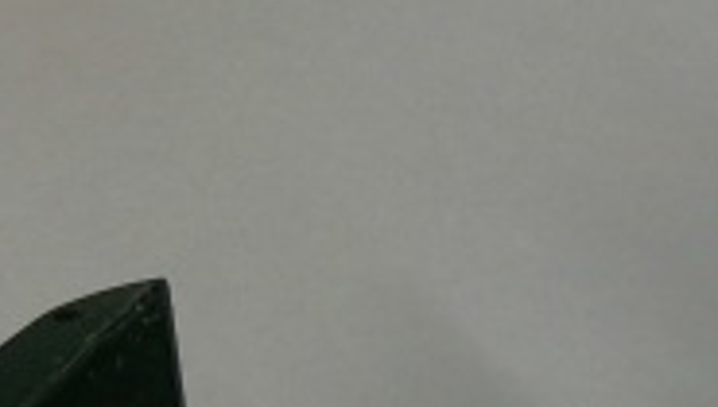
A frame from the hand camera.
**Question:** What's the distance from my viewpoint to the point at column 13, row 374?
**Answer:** ~7.5 centimetres

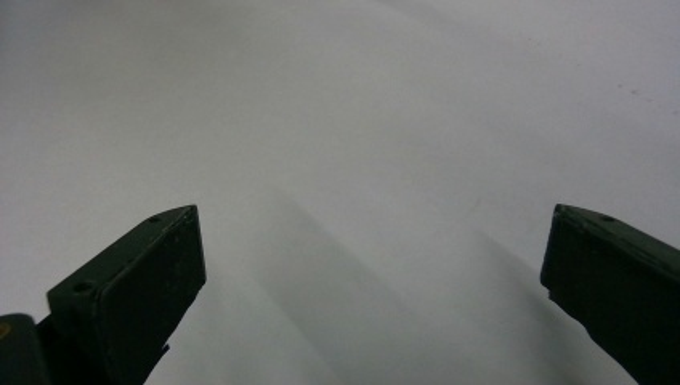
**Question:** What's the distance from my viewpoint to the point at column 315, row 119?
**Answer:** ~15.0 centimetres

